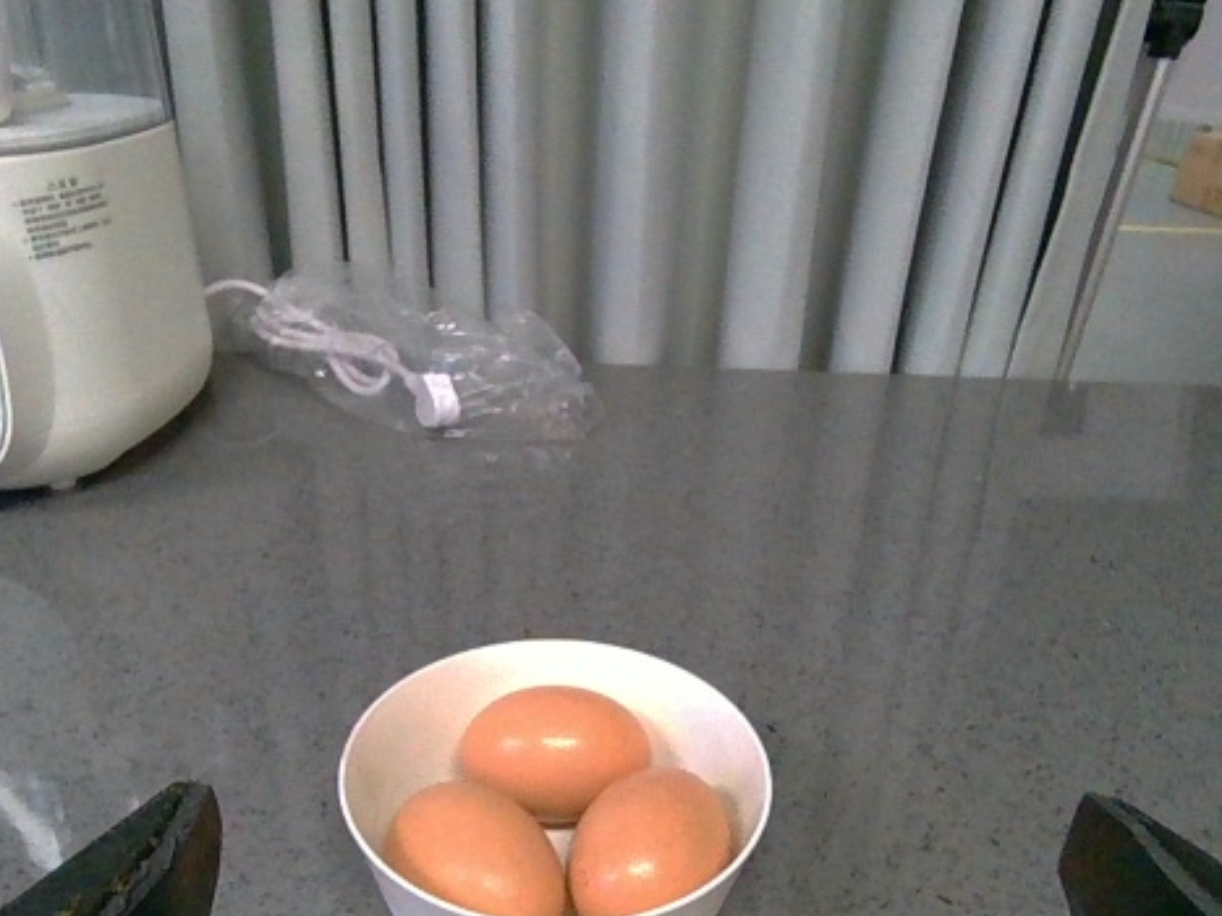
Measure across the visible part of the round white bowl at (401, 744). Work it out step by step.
Physical size ≈ 11.5 cm
Edge pixels: (385, 900), (745, 720)
Size in pixels = √((745 − 385)² + (900 − 720)²) = 402 px
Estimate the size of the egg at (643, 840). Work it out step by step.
Physical size ≈ 4.4 cm
Edge pixels: (569, 862), (728, 816)
Size in pixels = √((728 − 569)² + (862 − 816)²) = 166 px
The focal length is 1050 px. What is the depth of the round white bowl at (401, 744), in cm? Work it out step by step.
Depth = focal length × physical size / size in pixels = 1050 × 11.5 / 402 = 30.0 cm
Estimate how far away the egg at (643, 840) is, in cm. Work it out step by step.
Depth = focal length × physical size / size in pixels = 1050 × 4.4 / 166 = 27.8 cm
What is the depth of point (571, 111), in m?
0.673
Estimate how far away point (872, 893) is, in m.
0.311
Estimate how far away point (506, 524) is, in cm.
52.6
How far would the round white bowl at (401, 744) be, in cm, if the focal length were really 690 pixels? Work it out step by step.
Depth = focal length × physical size / size in pixels = 690 × 11.5 / 402 = 19.7 cm
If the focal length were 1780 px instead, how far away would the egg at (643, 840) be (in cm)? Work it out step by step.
Depth = focal length × physical size / size in pixels = 1780 × 4.4 / 166 = 47.2 cm
